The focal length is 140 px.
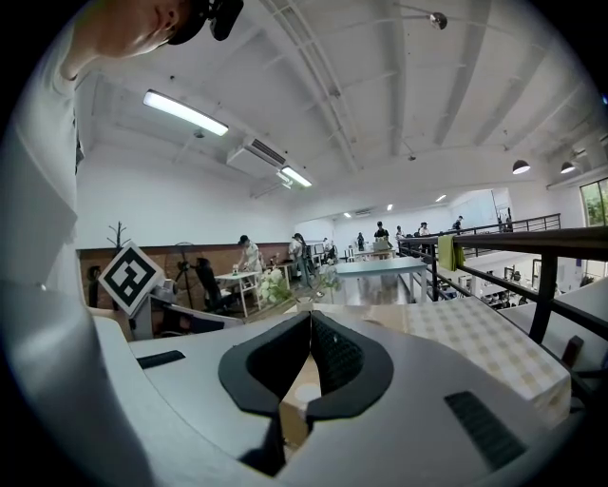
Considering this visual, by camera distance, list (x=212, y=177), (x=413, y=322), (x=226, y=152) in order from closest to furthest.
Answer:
(x=413, y=322)
(x=226, y=152)
(x=212, y=177)

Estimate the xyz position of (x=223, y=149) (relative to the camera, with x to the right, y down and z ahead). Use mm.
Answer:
(-1695, -1753, 2166)

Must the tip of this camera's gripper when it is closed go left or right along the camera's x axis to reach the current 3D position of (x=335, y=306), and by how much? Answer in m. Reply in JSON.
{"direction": "right", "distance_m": 0.128}

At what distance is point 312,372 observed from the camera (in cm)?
30.8

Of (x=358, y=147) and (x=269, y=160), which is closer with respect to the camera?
(x=269, y=160)

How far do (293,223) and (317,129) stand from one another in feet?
10.296

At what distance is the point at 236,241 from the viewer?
3052 millimetres

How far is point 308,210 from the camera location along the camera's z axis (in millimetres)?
4729

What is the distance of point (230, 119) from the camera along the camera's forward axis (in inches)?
61.98

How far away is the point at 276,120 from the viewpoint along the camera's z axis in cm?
201.0

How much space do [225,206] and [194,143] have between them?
145.1 cm

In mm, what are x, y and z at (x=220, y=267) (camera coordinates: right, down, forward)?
(-1928, 520, 2657)

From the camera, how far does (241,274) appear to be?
237.1cm

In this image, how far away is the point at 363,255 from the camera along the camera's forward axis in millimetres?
3623

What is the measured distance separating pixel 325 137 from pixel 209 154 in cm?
237.4

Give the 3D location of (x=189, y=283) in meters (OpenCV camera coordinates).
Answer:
(-2.080, 0.691, 1.915)

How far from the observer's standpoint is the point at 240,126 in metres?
1.761

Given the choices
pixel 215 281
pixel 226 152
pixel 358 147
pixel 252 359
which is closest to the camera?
pixel 252 359

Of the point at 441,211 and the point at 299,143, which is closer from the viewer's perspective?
the point at 299,143

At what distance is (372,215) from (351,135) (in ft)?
9.681

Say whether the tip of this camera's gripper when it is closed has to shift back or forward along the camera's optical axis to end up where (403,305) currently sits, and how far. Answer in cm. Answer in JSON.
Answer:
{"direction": "forward", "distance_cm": 48.6}

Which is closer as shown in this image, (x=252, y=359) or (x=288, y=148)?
(x=252, y=359)

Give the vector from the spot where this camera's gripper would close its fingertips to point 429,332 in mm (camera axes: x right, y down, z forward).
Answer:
(399, 250, 250)

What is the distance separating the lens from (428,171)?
10.024 feet

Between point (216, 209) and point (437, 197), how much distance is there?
20.207 ft

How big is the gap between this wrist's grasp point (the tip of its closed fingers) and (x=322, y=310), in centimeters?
67.7

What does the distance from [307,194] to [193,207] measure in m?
3.362
